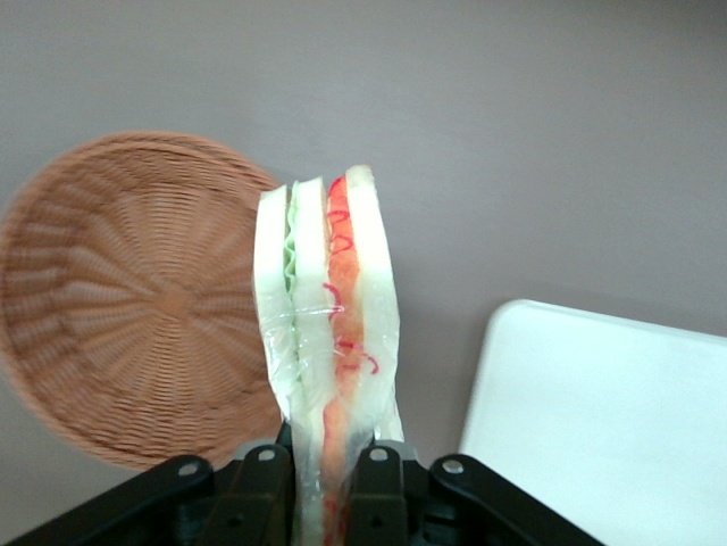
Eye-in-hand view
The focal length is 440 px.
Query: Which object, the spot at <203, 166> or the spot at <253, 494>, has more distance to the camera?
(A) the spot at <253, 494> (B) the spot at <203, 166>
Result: (B) the spot at <203, 166>
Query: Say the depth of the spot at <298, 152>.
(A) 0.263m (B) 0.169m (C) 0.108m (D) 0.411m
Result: (D) 0.411m
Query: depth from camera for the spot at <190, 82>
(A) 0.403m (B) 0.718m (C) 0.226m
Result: (A) 0.403m
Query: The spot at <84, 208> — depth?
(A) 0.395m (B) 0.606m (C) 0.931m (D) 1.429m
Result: (A) 0.395m
